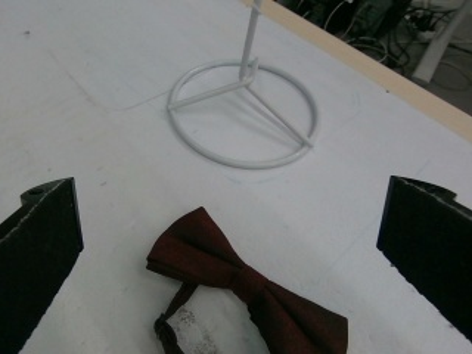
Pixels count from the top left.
A grasp on the knot at <250, 282> requires a jaw opening of about 16mm.
The knot at <250, 282> is at a depth of 183mm.
